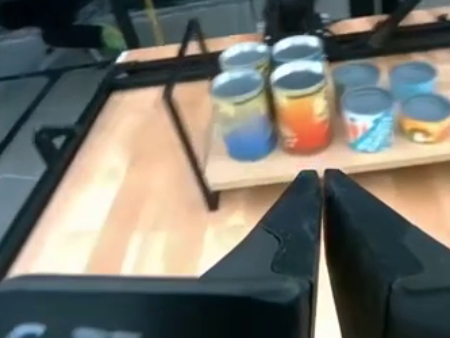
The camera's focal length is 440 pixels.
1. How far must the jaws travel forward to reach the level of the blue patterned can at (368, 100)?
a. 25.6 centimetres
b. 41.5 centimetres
b
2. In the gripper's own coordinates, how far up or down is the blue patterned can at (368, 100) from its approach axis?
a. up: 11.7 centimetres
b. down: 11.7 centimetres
b
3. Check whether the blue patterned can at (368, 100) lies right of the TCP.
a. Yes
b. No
a
